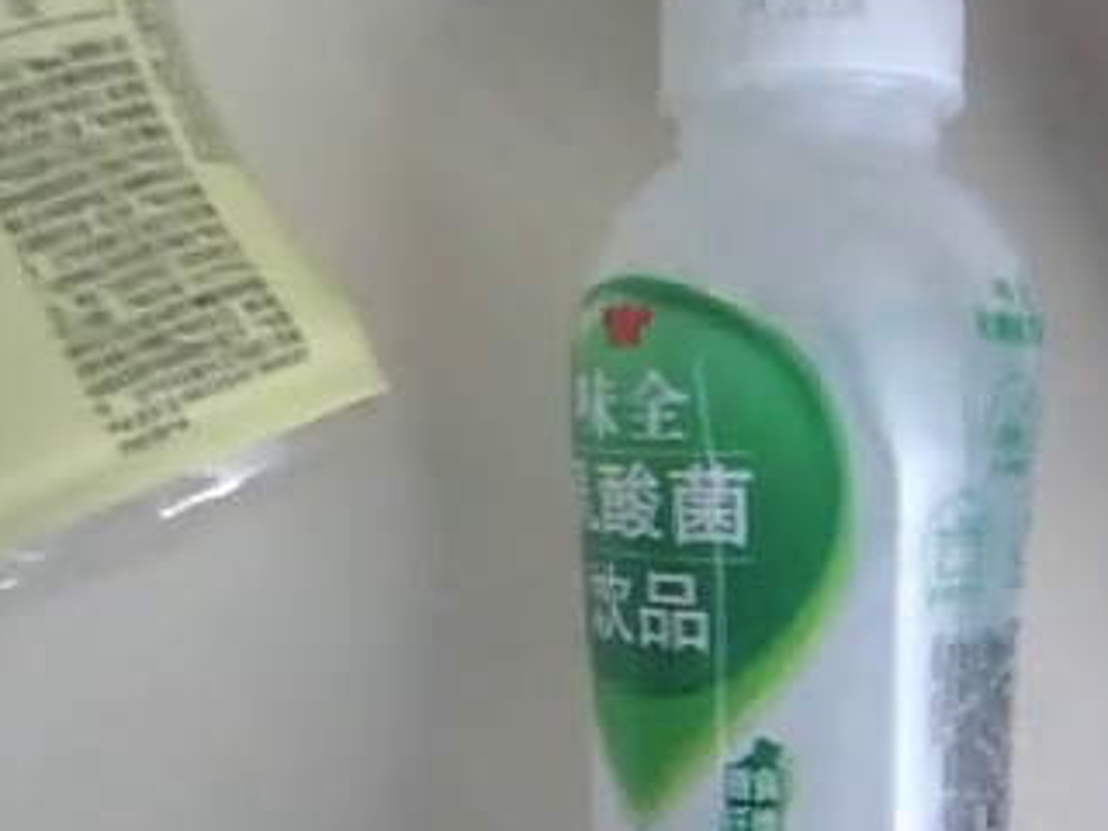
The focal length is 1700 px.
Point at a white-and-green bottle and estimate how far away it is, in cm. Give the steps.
Pixel: (766, 659)
Opposite edges: (585, 639), (1014, 641)
Size in the image = √((1014 - 585)² + (641 - 639)²) = 429 px
Real size ≈ 5.5 cm
Distance = focal length × real size / size in the image = 1700 × 5.5 / 429 = 21.8 cm
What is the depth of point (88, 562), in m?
0.246
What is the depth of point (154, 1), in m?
0.208
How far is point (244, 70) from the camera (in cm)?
24.9
